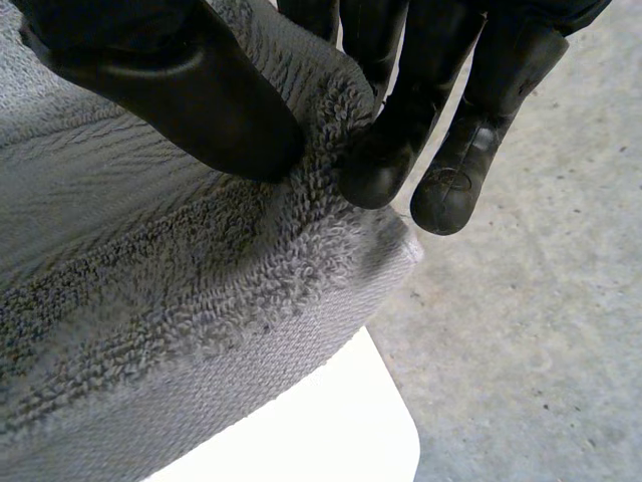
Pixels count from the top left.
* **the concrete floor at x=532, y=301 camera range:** 58.1 centimetres
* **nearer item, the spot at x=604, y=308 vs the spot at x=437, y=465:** The spot at x=604, y=308
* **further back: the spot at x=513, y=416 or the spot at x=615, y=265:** The spot at x=513, y=416
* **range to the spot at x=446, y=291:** 63.1 centimetres
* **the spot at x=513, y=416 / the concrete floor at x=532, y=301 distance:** 19.2 centimetres
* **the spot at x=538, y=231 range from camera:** 56.2 centimetres
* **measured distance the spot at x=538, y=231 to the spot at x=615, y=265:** 10.4 centimetres
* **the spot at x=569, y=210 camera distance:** 54.2 centimetres
